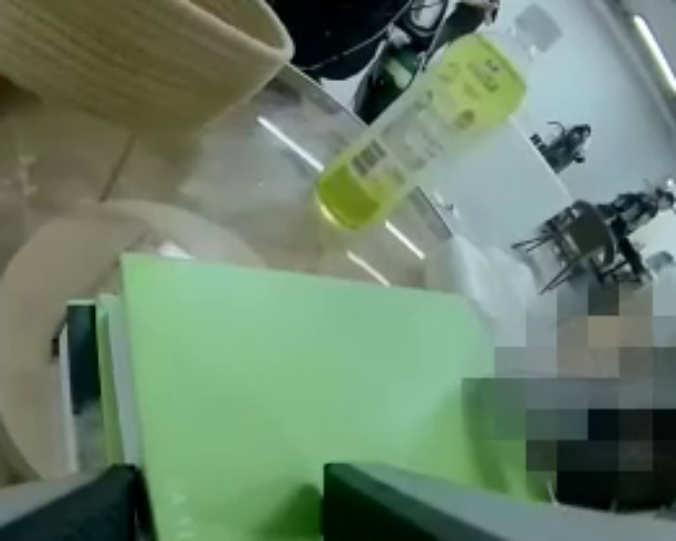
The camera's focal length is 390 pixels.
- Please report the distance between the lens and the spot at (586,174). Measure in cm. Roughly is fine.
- Looks like 548 centimetres.
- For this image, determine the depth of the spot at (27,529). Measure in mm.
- Depth: 52 millimetres.
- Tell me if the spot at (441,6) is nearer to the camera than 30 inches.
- No.
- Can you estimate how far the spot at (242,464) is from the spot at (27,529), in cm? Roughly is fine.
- Approximately 6 centimetres.
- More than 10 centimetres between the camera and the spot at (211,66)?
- Yes.
